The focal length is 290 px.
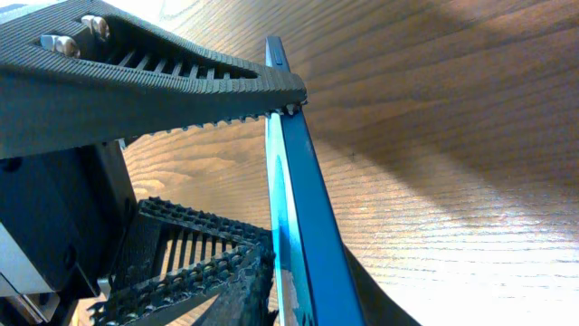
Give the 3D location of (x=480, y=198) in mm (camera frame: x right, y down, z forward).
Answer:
(95, 18, 142)

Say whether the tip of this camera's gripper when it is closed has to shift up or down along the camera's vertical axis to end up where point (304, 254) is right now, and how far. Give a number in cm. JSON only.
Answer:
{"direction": "up", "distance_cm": 1.6}

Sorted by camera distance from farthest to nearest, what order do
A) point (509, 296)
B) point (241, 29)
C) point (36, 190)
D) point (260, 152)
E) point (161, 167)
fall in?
point (161, 167) > point (241, 29) > point (260, 152) > point (509, 296) > point (36, 190)

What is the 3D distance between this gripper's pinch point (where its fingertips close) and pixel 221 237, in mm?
56

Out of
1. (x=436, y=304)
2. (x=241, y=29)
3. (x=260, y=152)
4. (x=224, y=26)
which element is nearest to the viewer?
(x=436, y=304)

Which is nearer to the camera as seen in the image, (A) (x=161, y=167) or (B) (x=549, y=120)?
(B) (x=549, y=120)

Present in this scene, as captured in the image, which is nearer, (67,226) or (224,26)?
(67,226)

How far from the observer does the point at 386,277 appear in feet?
0.568

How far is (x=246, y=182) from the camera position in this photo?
270 millimetres

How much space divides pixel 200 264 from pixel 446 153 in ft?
0.439

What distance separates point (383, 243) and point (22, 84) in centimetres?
17.4

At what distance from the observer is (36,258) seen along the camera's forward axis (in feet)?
0.251

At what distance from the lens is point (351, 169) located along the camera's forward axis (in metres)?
0.193

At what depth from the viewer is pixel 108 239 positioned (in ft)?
0.429

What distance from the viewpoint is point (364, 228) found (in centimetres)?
18.5

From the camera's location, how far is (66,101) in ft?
0.181

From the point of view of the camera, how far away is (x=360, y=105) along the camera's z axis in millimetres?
190

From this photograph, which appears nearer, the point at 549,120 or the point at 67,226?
the point at 67,226

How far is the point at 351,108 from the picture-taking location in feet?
0.641

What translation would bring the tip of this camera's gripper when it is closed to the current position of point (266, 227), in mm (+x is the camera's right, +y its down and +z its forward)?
(-17, 21, 154)

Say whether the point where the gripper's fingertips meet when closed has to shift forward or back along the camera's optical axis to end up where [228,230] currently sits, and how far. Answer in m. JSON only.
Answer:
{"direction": "forward", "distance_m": 0.050}

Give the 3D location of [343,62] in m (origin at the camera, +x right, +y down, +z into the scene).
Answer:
(0.039, -0.068, 0.202)

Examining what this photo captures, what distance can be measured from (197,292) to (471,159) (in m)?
0.142

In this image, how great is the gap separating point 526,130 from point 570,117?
0.048 ft

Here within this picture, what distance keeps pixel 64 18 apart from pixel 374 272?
18.4 cm

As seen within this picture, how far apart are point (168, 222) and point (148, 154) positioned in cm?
32.5

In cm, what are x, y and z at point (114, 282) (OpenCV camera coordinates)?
(-7.1, 5.0, 12.0)
